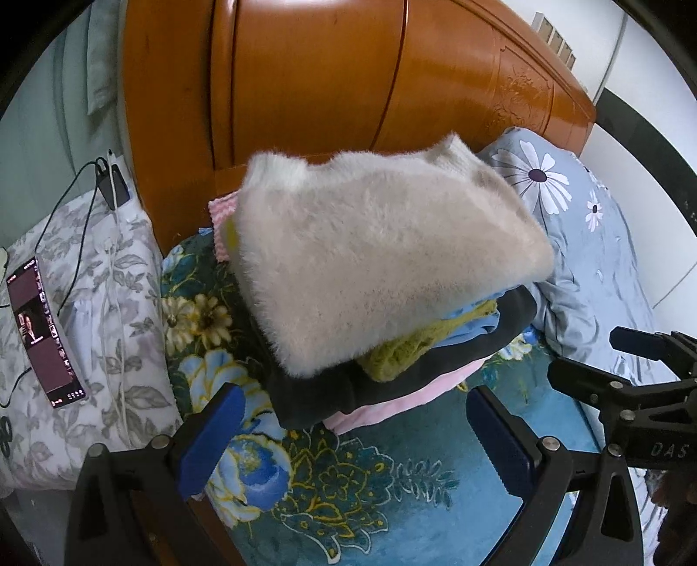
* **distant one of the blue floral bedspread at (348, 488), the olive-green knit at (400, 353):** blue floral bedspread
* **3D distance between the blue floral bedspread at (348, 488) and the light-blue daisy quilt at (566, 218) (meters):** 0.652
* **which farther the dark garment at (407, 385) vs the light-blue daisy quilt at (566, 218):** light-blue daisy quilt
